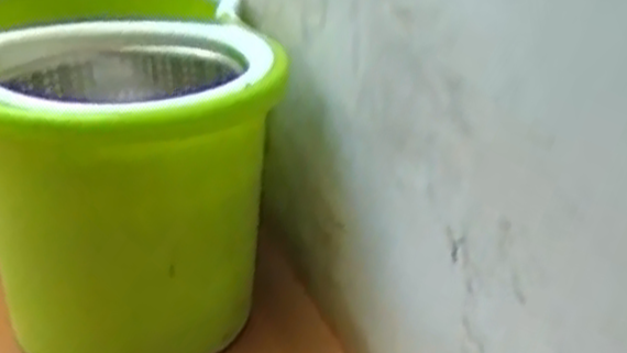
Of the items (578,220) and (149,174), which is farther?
(149,174)

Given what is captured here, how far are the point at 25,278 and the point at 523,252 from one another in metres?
0.38

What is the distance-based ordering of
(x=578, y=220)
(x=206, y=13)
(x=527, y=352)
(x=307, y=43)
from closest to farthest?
(x=578, y=220) → (x=527, y=352) → (x=307, y=43) → (x=206, y=13)

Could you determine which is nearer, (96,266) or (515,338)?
(515,338)

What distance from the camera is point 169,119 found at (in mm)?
600

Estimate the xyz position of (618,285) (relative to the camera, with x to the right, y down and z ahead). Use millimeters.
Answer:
(130, 46, 366)

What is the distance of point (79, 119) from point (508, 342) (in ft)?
1.02

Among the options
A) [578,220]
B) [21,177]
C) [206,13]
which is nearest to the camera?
[578,220]

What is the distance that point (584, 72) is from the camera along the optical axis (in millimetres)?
326

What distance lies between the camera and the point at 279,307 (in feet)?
2.56

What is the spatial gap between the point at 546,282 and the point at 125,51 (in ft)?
1.52

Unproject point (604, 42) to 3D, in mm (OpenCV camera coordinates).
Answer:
(96, -44, 283)

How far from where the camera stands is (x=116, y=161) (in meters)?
0.61

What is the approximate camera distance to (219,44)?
2.349 feet

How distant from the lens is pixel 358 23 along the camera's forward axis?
1.927 ft

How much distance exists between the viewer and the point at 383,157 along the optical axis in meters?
0.58

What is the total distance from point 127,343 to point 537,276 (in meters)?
0.36

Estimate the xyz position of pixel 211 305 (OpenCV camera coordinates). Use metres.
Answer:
(-0.078, 0.100, 0.689)

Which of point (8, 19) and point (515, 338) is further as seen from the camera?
point (8, 19)

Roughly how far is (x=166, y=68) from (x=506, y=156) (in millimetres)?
397

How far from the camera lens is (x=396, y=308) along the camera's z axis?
0.61 meters

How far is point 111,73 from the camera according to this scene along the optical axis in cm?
75.7

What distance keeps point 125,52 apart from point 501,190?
0.42m
